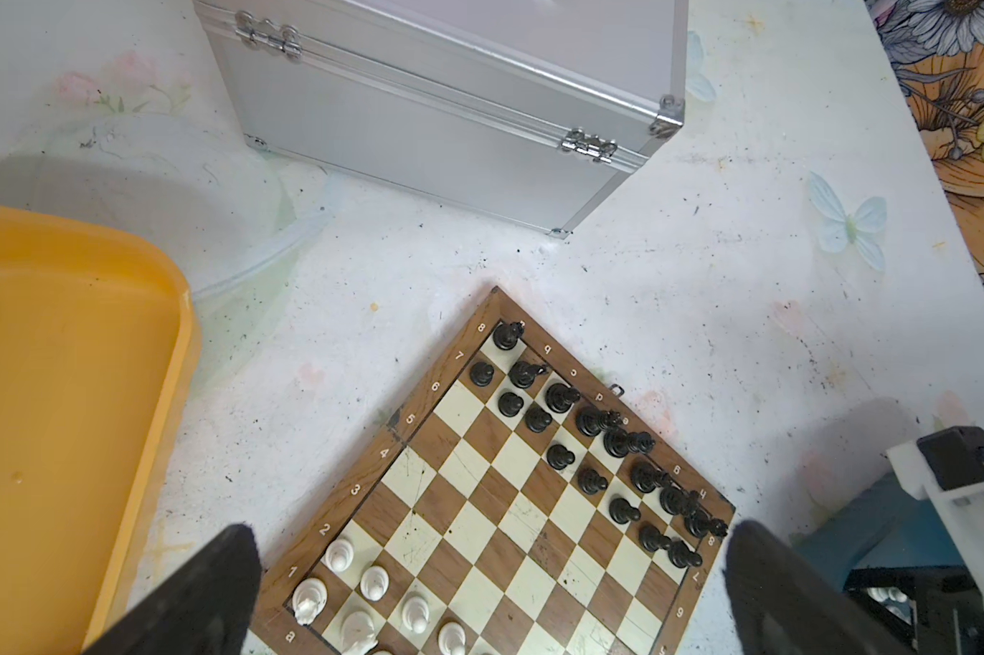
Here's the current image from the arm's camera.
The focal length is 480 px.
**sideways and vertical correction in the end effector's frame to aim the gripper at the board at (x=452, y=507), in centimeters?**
The gripper should go 2.5 cm to the left and 17.2 cm down.

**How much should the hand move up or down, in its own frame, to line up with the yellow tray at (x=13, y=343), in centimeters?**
Move the gripper 6.8 cm down.

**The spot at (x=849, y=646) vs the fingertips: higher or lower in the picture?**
The spot at (x=849, y=646) is lower in the picture.

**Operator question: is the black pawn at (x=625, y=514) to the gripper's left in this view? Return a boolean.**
False

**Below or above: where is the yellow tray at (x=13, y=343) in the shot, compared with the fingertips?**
In the shot, the yellow tray at (x=13, y=343) is above the fingertips.

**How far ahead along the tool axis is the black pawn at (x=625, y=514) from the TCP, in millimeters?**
I'd say 162 mm.

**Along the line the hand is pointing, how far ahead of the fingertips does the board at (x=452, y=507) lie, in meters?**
Approximately 0.152 m.

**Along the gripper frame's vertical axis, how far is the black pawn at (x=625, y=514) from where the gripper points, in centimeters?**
You'd move 19.1 cm down.

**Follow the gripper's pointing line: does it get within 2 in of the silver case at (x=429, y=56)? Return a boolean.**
False

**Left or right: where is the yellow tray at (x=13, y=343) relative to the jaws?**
The yellow tray at (x=13, y=343)? left.

